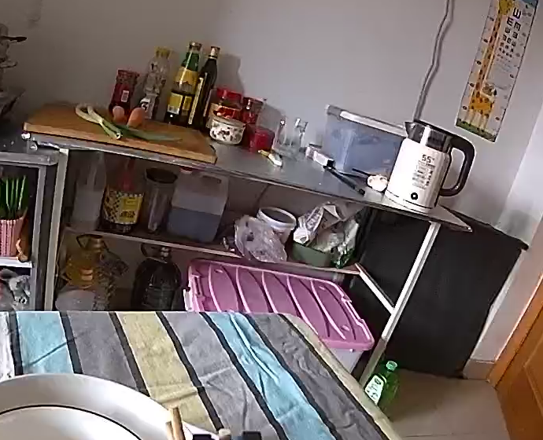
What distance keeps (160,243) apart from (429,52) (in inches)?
45.40

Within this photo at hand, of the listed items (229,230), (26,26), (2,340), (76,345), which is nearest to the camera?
(2,340)

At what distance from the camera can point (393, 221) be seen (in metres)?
1.639

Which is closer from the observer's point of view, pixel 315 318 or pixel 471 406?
pixel 315 318

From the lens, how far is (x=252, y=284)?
1.481 metres

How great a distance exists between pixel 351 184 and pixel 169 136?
0.501 metres

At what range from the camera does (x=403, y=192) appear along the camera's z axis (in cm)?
130.1

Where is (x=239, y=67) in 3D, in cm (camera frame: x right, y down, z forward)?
(-9.0, -48.4, 146.9)

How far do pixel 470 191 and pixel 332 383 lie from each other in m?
1.657

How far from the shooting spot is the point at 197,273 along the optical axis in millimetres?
1459

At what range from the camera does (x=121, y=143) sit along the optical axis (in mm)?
1017

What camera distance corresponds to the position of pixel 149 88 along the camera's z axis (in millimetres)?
1383

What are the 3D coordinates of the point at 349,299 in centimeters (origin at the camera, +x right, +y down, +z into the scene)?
(28.1, 27.8, 169.7)

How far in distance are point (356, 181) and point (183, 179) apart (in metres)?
0.504

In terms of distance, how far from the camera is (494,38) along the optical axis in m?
1.666

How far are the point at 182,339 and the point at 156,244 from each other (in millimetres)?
997

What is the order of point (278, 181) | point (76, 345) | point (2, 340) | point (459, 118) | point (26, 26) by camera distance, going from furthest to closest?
point (459, 118) → point (26, 26) → point (278, 181) → point (76, 345) → point (2, 340)

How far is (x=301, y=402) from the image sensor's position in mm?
426

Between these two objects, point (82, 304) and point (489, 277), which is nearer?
point (82, 304)

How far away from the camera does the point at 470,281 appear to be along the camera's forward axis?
1.816m

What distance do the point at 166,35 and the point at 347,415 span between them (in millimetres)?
1267

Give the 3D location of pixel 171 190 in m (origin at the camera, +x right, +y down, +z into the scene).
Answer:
(-0.294, -0.092, 1.429)

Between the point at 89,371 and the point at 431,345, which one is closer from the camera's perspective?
the point at 89,371
